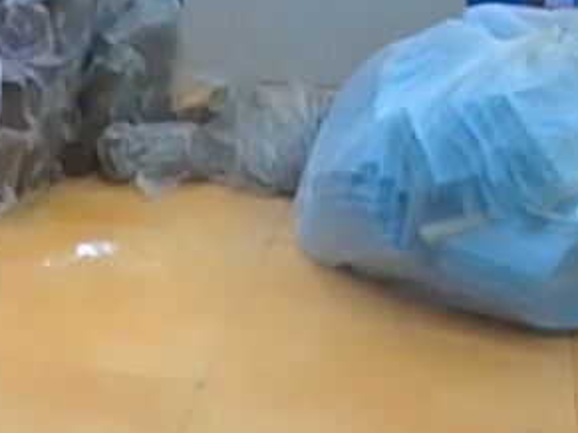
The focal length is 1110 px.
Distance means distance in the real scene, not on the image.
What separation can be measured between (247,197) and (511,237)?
1.928 feet

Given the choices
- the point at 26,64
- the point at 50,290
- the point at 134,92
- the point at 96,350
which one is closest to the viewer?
the point at 96,350

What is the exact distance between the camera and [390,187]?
137.7 cm

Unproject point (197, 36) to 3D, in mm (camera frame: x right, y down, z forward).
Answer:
(-193, -379, 2344)

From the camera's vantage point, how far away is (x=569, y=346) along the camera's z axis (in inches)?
54.64

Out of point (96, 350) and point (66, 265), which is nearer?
point (96, 350)

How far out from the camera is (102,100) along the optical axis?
5.873 feet

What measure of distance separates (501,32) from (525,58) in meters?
0.117

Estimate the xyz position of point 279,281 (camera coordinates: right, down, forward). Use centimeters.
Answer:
(-1.5, 8.8, 152.3)

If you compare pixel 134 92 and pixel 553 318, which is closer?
pixel 553 318

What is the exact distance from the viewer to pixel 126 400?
1.248 meters

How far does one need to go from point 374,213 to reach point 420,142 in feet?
0.350

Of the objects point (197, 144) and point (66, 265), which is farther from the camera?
point (197, 144)

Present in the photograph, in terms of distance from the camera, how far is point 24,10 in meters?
1.625

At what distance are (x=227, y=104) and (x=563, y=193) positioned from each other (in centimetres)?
71.3

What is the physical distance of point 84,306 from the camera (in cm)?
144.0

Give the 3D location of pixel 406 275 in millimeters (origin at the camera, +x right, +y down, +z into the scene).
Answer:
(142, 72, 1405)

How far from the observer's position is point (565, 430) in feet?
3.939

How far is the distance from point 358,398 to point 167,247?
456mm

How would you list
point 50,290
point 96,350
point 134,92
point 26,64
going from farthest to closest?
point 134,92
point 26,64
point 50,290
point 96,350

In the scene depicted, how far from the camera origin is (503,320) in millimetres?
1406

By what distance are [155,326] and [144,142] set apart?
19.31 inches

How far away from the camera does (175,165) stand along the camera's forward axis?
181.8cm
